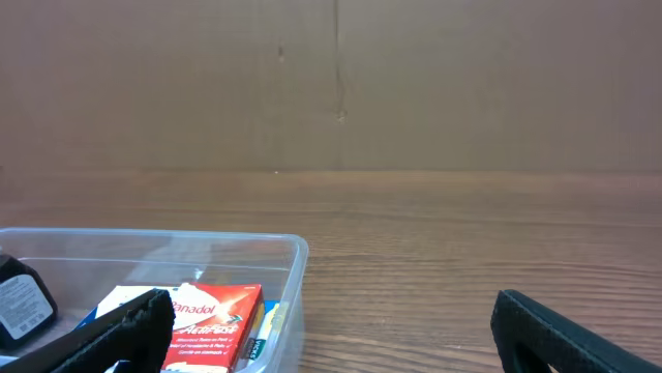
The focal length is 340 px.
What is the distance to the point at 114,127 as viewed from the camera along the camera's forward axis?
0.70 m

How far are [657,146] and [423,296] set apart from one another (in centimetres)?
50.8

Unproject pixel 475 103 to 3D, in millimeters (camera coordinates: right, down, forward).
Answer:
(246, -137, 558)

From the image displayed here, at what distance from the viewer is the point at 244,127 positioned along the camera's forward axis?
0.65 m

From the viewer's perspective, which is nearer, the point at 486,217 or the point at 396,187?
the point at 486,217

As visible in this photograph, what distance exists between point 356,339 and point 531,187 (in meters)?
0.40

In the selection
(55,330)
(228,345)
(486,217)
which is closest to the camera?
(228,345)

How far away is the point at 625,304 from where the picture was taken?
1.027ft

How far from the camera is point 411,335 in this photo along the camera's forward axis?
301 millimetres

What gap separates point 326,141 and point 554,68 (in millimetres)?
387

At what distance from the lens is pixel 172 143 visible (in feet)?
2.26

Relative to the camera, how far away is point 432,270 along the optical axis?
375 mm

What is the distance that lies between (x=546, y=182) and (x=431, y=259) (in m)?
0.29

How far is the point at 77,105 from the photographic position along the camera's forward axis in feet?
2.26

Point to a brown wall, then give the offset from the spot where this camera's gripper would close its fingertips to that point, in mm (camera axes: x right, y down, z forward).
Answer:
[331,84], offset (6, -211, 491)

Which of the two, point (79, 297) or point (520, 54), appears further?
point (520, 54)

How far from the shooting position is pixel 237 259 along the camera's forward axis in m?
0.30

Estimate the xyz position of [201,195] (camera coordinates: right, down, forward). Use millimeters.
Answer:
(-226, 18, 598)
